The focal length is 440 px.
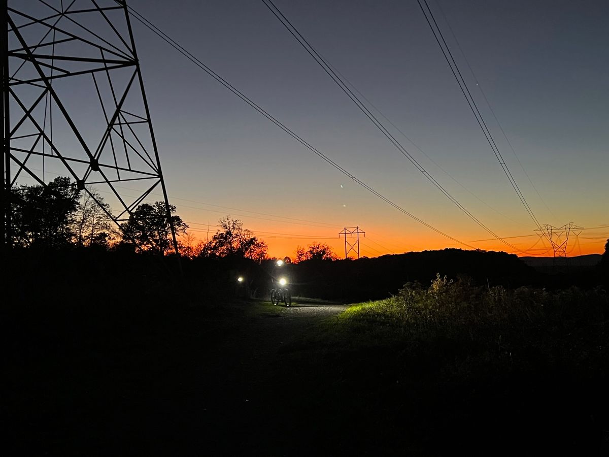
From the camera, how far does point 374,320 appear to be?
16297mm

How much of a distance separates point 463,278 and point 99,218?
62.4ft

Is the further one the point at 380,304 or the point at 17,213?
the point at 380,304

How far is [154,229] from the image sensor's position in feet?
76.1

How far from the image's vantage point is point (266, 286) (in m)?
40.4

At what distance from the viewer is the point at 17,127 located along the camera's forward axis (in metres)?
14.8

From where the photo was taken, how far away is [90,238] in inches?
857

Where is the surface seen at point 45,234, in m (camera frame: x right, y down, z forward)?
(-9.52, 0.23, 16.14)

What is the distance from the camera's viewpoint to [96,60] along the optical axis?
15984 mm

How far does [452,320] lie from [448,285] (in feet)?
15.8

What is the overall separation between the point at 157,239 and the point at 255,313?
6.35 m

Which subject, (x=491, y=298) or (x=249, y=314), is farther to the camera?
(x=249, y=314)

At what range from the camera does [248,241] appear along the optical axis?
2122 inches

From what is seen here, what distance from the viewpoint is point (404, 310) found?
679 inches

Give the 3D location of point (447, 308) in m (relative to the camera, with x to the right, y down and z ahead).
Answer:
(4.95, 2.76, 15.18)

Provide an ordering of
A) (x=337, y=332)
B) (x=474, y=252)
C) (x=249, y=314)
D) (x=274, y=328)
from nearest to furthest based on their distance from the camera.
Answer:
1. (x=337, y=332)
2. (x=274, y=328)
3. (x=249, y=314)
4. (x=474, y=252)

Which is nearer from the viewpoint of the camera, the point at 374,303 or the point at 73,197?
the point at 73,197

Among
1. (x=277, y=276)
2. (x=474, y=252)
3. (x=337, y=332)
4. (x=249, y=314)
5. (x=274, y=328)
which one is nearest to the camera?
(x=337, y=332)

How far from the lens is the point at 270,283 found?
41.7 m

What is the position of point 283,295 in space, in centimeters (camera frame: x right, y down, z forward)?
(-146, 466, 3045)

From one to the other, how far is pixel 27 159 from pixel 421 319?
47.9 feet

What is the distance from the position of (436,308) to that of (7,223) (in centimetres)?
1447

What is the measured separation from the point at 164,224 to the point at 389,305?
12.5m
